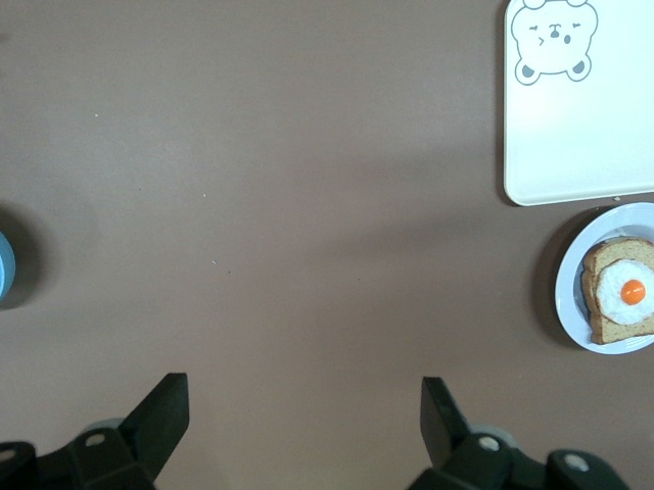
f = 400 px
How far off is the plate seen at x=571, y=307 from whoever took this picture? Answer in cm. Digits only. 55.1
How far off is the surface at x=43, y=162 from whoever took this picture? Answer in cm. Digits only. 45.6
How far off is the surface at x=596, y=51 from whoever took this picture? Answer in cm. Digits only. 50.4
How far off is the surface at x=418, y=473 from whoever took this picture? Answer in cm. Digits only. 61.3
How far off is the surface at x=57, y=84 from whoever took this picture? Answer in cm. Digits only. 44.1
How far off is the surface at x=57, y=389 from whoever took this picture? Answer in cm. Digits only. 51.5
